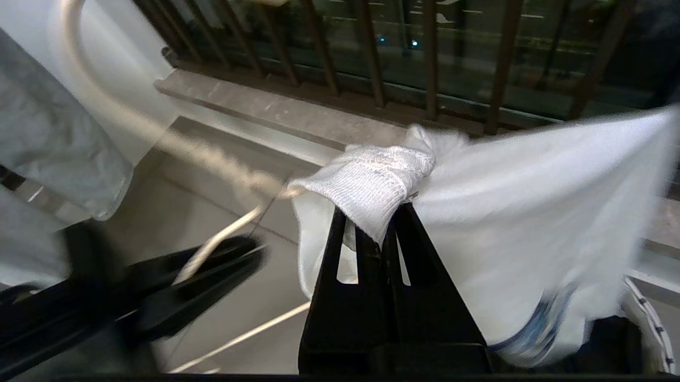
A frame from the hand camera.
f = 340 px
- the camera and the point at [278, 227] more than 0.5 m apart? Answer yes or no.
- yes
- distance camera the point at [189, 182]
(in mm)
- Estimated at 1319 mm.
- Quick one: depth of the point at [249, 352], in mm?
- Approximately 959 mm.
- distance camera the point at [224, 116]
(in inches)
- Estimated at 48.8 in.
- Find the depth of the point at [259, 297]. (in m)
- The depth is 1.030 m.
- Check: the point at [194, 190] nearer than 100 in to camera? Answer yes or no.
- yes
